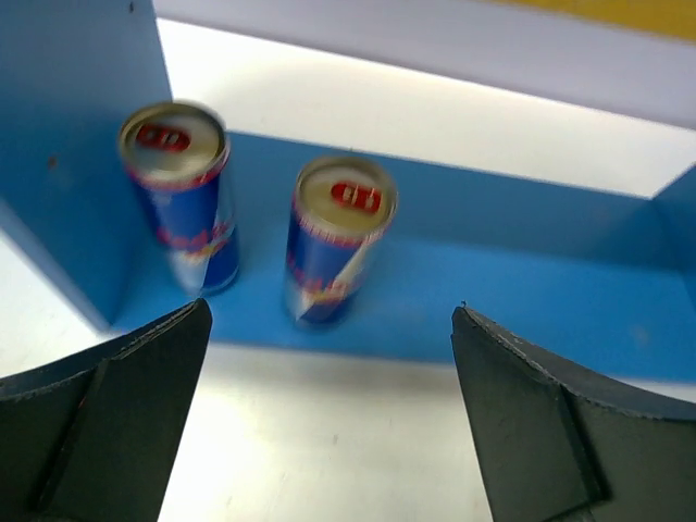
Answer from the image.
Work out how far pixel [497, 336] is from the camera's viewpoint. 4 in.
Where along the depth axis is pixel [425, 88], counting from the camera? 19 in.
Pixel [24, 400] vs pixel [405, 395]: is the first one farther from the camera? Write 1 for yes and 0 for no. 0
